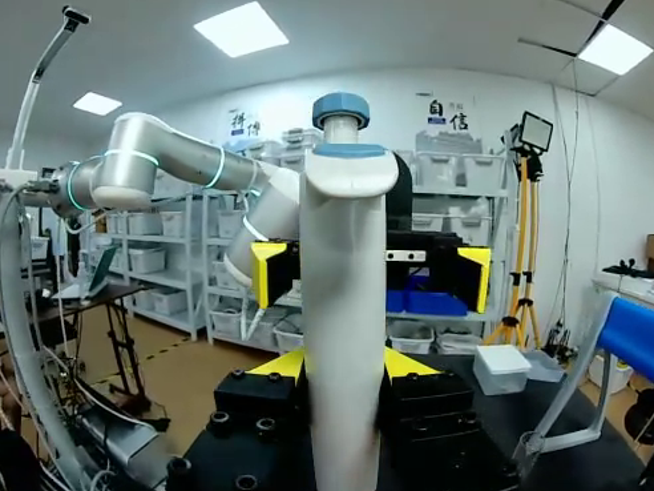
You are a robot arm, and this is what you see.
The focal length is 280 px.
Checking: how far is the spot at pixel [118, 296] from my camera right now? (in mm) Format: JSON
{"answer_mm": 1157}

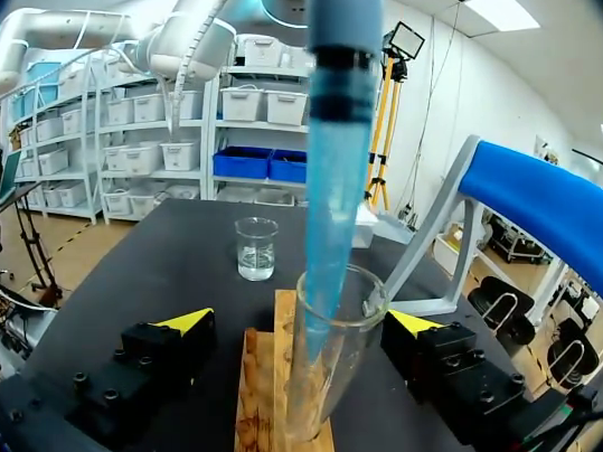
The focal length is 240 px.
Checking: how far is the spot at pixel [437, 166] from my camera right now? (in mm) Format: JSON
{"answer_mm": 2323}

